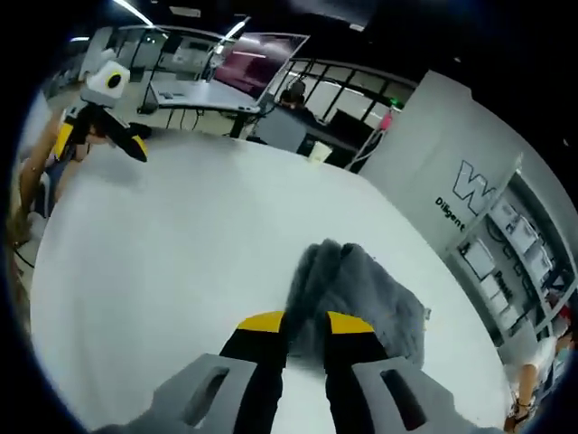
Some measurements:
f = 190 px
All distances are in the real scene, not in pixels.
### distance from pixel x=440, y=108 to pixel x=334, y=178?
244.5 cm

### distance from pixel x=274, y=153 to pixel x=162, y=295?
57.2 cm

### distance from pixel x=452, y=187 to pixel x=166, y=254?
271.6 cm

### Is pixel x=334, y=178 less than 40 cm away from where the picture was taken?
no

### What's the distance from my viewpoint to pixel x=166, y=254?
18.8 cm

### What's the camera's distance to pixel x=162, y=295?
15.2 cm

